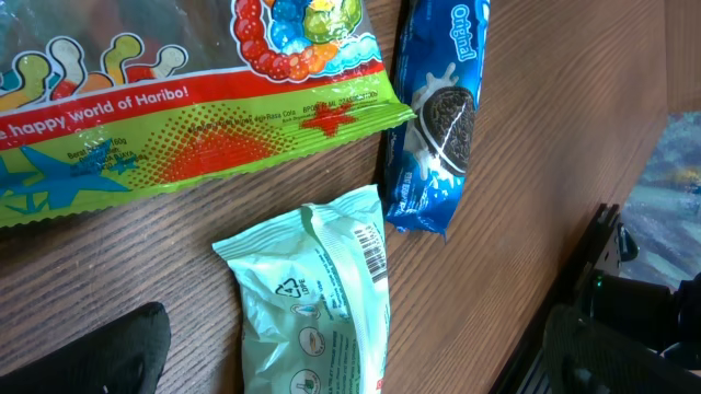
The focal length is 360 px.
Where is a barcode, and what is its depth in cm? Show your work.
Location: (366, 234)
Edges: (364, 227), (384, 277)
Size in the image = √((384 − 364)² + (277 − 227)²) = 54 px
Actual size ≈ 2.4 cm
Depth = focal length × actual size / size in the image = 360 × 2.4 / 54 = 16.0 cm
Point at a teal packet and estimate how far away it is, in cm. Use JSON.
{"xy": [308, 261], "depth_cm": 13.1}
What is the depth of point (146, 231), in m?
0.133
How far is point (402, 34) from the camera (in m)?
0.204
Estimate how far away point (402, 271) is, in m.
0.227
